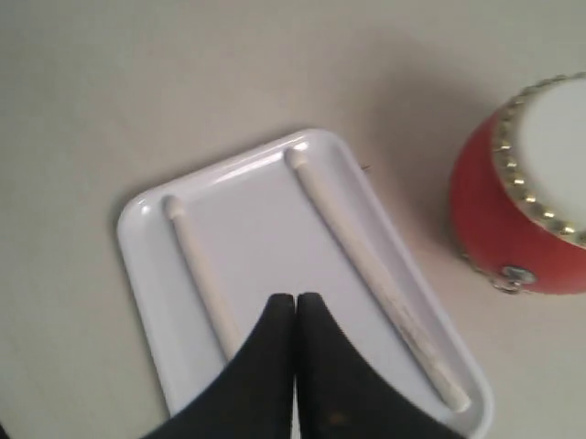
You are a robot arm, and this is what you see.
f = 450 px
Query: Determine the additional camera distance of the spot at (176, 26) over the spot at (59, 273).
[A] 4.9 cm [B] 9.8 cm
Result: [B] 9.8 cm
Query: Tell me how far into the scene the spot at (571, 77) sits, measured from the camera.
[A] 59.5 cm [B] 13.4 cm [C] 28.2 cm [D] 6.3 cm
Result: [C] 28.2 cm
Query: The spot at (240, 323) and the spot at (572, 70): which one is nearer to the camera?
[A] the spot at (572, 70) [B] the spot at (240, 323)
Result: [B] the spot at (240, 323)
